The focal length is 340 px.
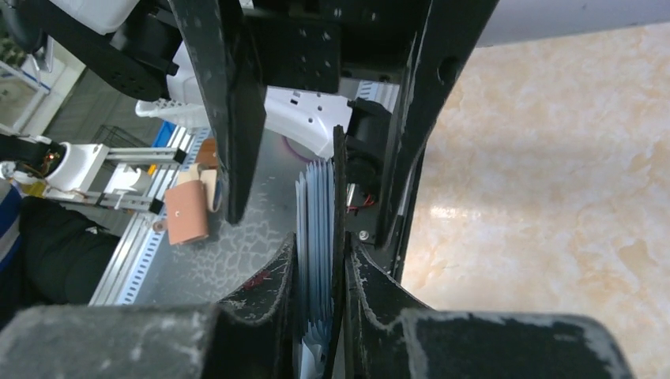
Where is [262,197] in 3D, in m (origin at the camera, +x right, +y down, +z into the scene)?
(-0.127, 0.010, 0.601)

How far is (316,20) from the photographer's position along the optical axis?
0.445 ft

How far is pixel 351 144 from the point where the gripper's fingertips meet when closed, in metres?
0.25

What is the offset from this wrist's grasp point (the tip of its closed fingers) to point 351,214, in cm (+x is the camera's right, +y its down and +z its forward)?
(2.9, 1.3, 35.4)

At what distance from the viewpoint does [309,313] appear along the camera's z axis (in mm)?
107

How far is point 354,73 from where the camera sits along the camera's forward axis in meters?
0.17

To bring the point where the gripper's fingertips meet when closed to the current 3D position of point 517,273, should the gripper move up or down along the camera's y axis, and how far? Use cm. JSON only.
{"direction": "down", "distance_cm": 7.4}

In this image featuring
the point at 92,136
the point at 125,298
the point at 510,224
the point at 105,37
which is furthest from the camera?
the point at 92,136

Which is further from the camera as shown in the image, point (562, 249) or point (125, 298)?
point (125, 298)

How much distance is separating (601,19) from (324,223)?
2.032ft

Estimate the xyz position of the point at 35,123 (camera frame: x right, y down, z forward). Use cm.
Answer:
(-289.4, -65.9, 325.6)

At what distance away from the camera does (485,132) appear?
1.593 ft

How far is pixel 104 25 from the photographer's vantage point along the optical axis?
0.946 feet

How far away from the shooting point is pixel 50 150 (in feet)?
2.58

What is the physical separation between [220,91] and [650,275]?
1.440ft

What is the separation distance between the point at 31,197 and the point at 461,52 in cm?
115.2

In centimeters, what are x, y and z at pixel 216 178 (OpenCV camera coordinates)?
(-22.1, -2.4, 63.6)

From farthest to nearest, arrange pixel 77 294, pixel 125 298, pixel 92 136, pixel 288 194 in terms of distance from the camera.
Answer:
pixel 92 136, pixel 77 294, pixel 125 298, pixel 288 194

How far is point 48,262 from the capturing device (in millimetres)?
785

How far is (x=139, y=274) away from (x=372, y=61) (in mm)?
665

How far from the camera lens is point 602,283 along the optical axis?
356 mm

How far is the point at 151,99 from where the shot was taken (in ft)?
1.18

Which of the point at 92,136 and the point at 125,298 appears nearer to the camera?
the point at 125,298

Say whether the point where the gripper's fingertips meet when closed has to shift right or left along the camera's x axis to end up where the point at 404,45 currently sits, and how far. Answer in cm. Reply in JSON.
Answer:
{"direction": "right", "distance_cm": 3.3}

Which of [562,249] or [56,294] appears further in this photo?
[56,294]

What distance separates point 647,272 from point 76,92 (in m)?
4.27

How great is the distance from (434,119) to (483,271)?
0.34m
